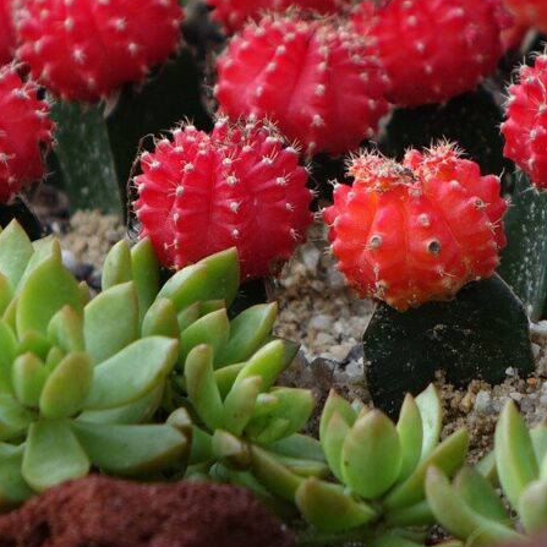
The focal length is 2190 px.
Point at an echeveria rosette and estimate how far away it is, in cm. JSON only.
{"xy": [47, 387], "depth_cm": 49.2}
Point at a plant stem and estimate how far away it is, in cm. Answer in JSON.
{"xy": [86, 157], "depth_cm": 65.9}
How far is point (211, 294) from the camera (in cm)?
55.0
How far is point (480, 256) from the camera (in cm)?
54.4
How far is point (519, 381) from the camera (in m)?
0.567
